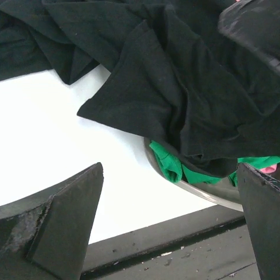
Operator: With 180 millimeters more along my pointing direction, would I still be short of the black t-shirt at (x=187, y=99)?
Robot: No
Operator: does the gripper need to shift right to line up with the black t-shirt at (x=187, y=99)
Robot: Yes
